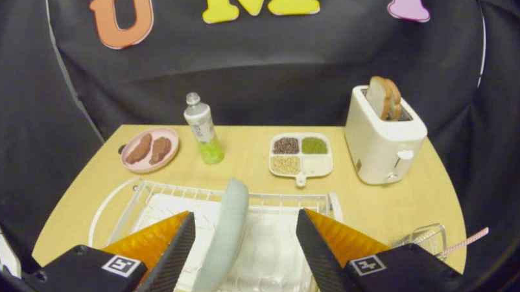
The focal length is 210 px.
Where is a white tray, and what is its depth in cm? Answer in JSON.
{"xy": [300, 155], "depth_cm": 55.7}
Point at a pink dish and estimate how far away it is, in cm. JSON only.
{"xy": [150, 149], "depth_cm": 63.1}
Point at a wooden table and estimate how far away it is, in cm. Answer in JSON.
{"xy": [398, 204], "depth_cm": 36.8}
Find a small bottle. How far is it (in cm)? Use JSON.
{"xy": [202, 128], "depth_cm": 48.6}
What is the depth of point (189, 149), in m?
0.639
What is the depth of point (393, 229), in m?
0.316
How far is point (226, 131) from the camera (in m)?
0.714
